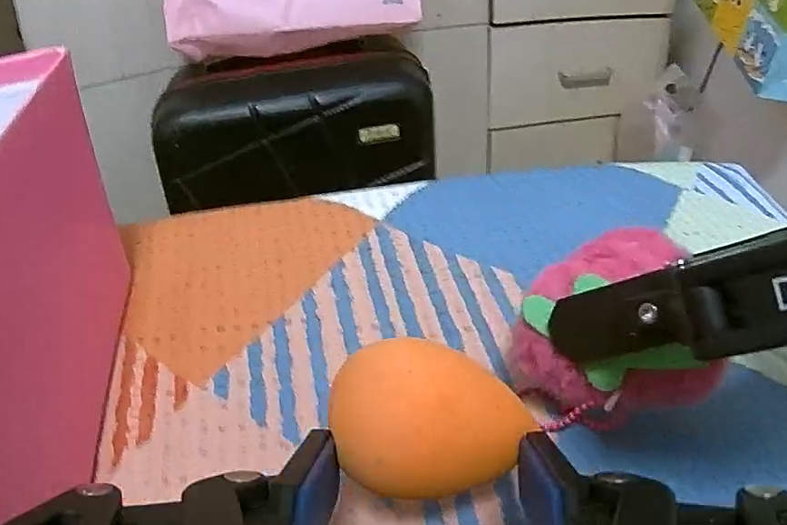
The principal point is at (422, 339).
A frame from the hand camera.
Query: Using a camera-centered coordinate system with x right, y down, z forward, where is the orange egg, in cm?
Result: (0.0, 3.0, 15.1)
